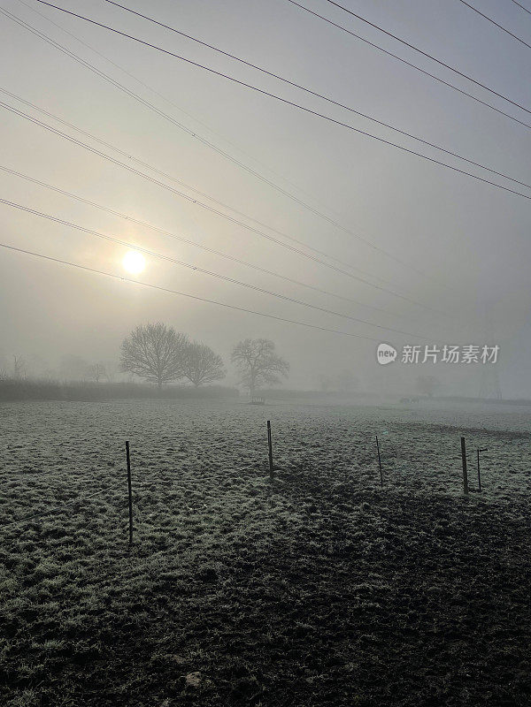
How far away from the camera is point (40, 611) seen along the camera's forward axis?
27.0 ft

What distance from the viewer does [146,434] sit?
1125 inches

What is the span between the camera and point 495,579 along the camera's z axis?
10414 mm

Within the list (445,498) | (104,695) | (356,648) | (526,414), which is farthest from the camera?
(526,414)

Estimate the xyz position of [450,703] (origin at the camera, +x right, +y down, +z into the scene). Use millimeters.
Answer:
(3049, 5798, 6219)

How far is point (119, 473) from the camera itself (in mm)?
18297

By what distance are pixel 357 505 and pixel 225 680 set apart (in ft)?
34.8

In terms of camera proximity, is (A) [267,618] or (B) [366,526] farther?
(B) [366,526]

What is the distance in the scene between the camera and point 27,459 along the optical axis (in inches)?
765

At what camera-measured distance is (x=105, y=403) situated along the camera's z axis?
54.9 m

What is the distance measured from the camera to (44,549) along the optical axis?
10914 millimetres

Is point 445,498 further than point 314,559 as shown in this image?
Yes

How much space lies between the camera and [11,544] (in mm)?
10961

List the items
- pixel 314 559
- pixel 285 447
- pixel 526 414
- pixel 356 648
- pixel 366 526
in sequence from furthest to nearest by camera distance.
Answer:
pixel 526 414 → pixel 285 447 → pixel 366 526 → pixel 314 559 → pixel 356 648

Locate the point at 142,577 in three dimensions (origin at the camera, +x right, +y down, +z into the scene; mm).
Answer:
(-3186, 5831, 9781)

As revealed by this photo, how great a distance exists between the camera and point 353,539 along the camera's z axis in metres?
12.8

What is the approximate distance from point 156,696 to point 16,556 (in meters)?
6.47

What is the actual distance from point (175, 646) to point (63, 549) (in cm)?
545

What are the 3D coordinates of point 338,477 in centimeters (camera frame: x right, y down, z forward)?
(384, 654, 1980)

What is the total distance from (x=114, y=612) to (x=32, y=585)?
2454mm

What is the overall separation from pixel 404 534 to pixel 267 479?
7438mm

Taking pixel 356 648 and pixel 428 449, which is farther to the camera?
pixel 428 449

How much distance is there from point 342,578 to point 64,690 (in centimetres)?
683
